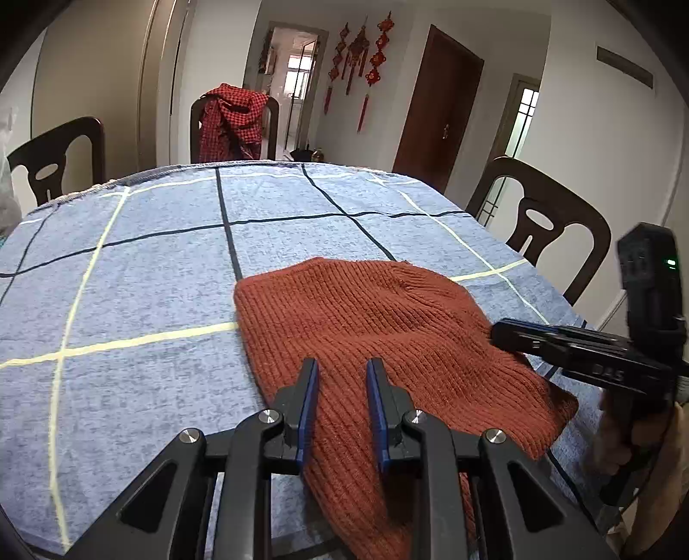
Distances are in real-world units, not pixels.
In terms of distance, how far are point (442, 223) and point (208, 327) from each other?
0.39 meters

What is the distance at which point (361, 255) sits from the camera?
285 millimetres

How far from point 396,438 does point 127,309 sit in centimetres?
21.4

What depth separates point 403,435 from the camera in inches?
2.94

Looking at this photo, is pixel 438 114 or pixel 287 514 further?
pixel 438 114

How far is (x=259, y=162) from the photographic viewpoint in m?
0.43

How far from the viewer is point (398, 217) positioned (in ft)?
1.27

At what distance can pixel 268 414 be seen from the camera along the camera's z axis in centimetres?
7.9

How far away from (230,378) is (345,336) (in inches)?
3.00

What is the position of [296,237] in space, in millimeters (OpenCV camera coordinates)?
(-49, -66, 288)

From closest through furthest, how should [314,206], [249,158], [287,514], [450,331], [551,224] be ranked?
[287,514]
[450,331]
[314,206]
[551,224]
[249,158]

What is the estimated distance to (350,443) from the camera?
0.336ft

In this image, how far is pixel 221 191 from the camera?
13.49 inches

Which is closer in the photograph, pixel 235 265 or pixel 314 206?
pixel 235 265

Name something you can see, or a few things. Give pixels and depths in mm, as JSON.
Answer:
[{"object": "red checked cloth", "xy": [233, 116], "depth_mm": 823}, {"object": "blue checked tablecloth", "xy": [151, 267], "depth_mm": 205}]

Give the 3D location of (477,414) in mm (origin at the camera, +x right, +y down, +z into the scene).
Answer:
(74, 64, 120)

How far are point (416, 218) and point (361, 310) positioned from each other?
0.945 ft

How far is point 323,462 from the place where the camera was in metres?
0.10
